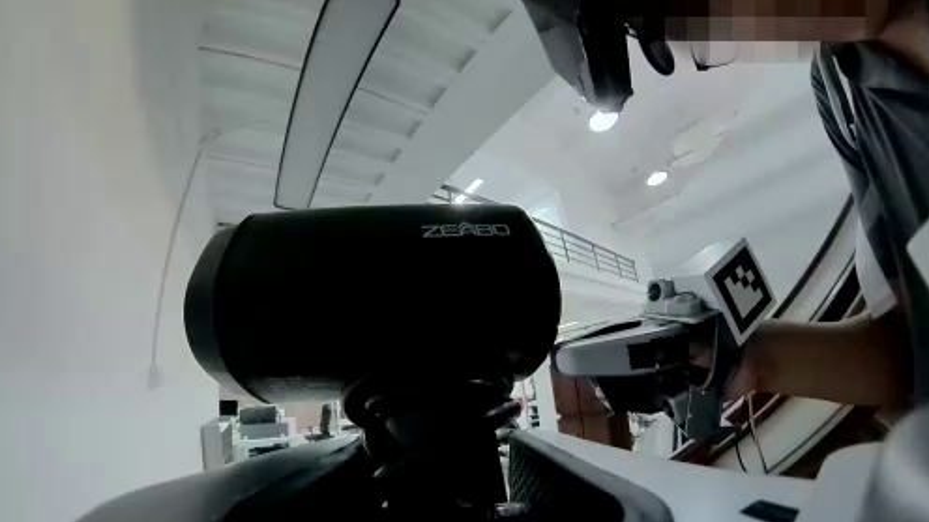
1. Judging by the image, how wide do you think the black hair dryer is (meters)?
Around 0.066 m.
